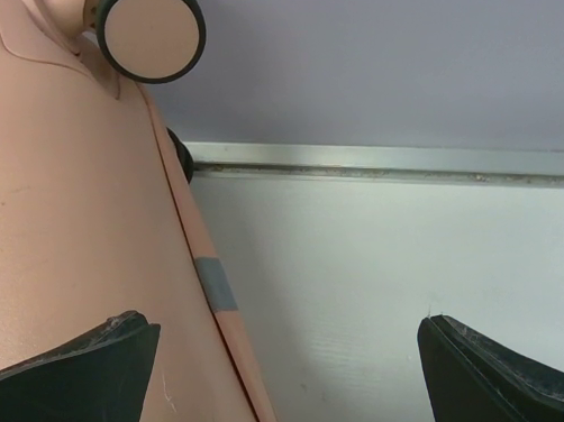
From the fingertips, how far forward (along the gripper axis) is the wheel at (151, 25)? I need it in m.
About 0.167 m
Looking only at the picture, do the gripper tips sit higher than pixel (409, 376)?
Yes
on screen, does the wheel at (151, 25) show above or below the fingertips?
Above
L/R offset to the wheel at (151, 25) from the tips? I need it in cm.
Left 6.9 cm
